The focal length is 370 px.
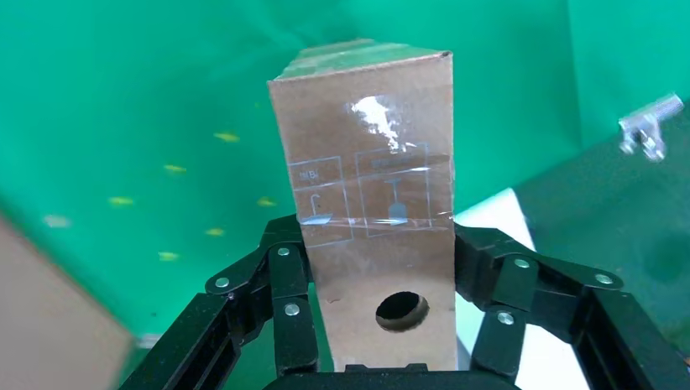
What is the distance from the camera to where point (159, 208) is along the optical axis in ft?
1.140

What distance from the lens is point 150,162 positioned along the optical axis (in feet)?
1.066

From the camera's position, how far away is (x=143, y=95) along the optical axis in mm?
298

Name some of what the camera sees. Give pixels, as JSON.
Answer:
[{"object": "taped brown box", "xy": [374, 221]}]

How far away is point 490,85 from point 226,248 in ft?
1.035

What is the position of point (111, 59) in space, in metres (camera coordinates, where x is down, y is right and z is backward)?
(-0.106, -0.182, -0.282)

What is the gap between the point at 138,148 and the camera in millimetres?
317

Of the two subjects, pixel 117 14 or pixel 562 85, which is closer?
pixel 117 14

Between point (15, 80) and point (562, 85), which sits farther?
point (562, 85)

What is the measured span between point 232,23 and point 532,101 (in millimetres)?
299

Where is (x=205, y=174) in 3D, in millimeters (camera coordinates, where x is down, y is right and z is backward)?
(-19, -131, -342)

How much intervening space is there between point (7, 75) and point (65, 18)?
0.208ft

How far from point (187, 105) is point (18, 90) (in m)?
0.121

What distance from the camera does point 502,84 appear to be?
0.362m

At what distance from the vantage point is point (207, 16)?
28.3cm

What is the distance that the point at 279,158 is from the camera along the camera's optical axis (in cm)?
35.0

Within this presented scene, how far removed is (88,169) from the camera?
1.034ft
